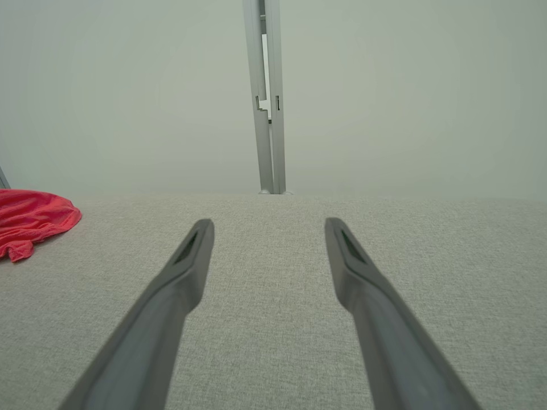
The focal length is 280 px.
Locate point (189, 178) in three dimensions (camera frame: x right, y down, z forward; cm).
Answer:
(-26.2, -8.2, 86.9)

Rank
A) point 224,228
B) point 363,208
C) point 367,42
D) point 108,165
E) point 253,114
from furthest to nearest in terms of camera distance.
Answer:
1. point 108,165
2. point 253,114
3. point 367,42
4. point 363,208
5. point 224,228

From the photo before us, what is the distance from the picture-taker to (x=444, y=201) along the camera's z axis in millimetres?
447

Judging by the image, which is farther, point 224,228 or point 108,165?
point 108,165

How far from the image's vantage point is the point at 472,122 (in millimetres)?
671

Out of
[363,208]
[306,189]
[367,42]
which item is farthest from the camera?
[306,189]

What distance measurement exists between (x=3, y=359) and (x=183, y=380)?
0.177 m

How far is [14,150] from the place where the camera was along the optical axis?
932 mm

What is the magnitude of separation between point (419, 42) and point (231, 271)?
64.1cm

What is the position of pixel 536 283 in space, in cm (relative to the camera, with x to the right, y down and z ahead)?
(26.1, 7.8, 28.2)

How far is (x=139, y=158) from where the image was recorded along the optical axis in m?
0.864

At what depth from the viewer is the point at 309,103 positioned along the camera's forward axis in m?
0.709

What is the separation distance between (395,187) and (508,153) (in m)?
0.264

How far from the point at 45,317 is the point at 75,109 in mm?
790

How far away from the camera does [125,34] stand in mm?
708

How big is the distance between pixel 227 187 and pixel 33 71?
68.8 cm

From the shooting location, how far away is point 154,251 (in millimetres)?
352

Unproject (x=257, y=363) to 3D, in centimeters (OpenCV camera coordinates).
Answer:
(-1.3, 12.5, 22.0)

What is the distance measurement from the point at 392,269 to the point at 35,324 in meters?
0.368

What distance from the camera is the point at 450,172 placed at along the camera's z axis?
2.399 ft

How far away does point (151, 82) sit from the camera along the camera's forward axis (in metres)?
0.753

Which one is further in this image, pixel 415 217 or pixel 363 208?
pixel 363 208

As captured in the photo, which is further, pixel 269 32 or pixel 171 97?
pixel 171 97
